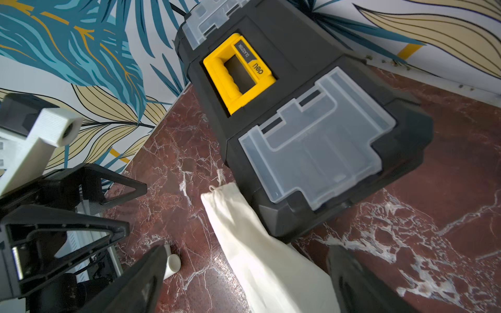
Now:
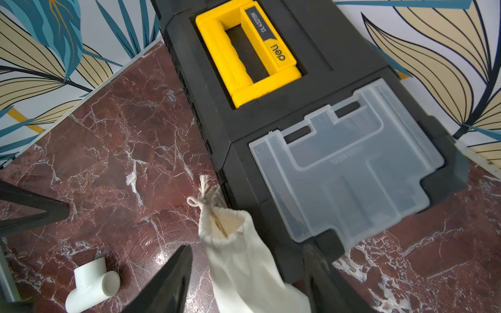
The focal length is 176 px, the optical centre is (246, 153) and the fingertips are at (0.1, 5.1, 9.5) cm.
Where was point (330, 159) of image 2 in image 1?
[295, 139]
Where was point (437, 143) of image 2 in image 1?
[389, 108]
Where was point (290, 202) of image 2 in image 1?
[267, 175]
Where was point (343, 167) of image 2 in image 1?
[306, 142]
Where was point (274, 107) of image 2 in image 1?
[255, 109]
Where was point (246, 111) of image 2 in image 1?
[236, 117]
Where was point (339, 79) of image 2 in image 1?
[302, 76]
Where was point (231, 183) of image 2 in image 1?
[232, 170]
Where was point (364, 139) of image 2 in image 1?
[322, 118]
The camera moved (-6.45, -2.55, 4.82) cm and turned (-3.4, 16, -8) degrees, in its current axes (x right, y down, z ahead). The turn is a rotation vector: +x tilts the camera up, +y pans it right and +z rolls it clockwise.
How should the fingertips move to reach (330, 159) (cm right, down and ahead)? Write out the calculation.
Match in image 1: (295, 139)
Lens distortion: small
Corrected for the turn = (295, 139) rotated by (3.4, -16, 8) degrees = (247, 133)
Parallax in x = 247 − 330 = -83 px
Pixels from centre = 247 − 246 = 1 px
Depth = (focal length × move right − pixels from centre × move ahead) / parallax = (176 × (-6.45) − 1 × 4.82) / (-83) = (-1135.2 − 4.82) / (-83) = -1140.02 / (-83) = 13.7 cm
Right of the camera = (x − centre x) × depth / focal length = (330 − 246) × 13.7 / 176 = 6.5 cm
Down from the camera = (y − centre y) × depth / focal length = (159 − 153) × 13.7 / 176 = 0.5 cm
From the fingertips = (right, down, depth) − fingertips = (6.5, 0.5, 13.7) − (0.1, 5.1, 9.5) = (6.4, -4.6, 4.2) cm
Between the fingers? no
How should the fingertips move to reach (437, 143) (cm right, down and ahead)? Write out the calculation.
Match in image 1: (389, 108)
Lens distortion: small
Corrected for the turn = (389, 108) rotated by (3.4, -16, 8) degrees = (327, 119)
Parallax in x = 327 − 437 = -110 px
Pixels from centre = 327 − 246 = 81 px
Depth = (focal length × move right − pixels from centre × move ahead) / parallax = (176 × (-6.45) − 81 × 4.82) / (-110) = (-1135.2 − 390.42) / (-110) = -1525.62 / (-110) = 13.9 cm
Right of the camera = (x − centre x) × depth / focal length = (437 − 246) × 13.9 / 176 = 15.1 cm
Down from the camera = (y − centre y) × depth / focal length = (143 − 153) × 13.9 / 176 = -0.8 cm
From the fingertips = (right, down, depth) − fingertips = (15.1, -0.8, 13.9) − (0.1, 5.1, 9.5) = (15.0, -5.9, 4.4) cm
Between the fingers? no
